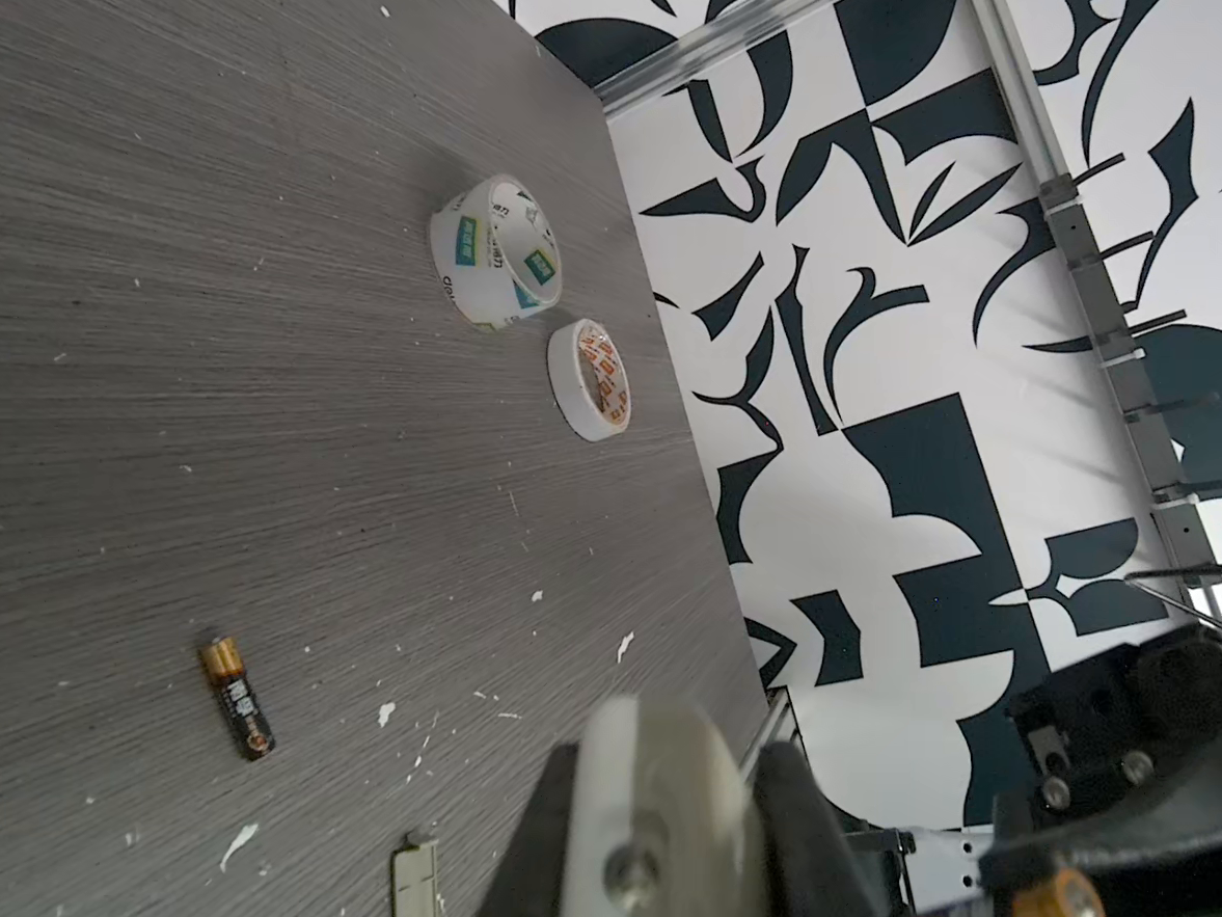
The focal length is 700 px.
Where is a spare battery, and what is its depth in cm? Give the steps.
Pixel: (237, 696)
Endpoints: (211, 638), (260, 758)
Span in the image = √((260 − 211)² + (758 − 638)²) = 130 px
True span ≈ 4.5 cm
Depth = focal length × true span / span in the image = 700 × 4.5 / 130 = 24.2 cm
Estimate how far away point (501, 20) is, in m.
0.663
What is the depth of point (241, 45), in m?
0.354
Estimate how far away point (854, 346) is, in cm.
81.1
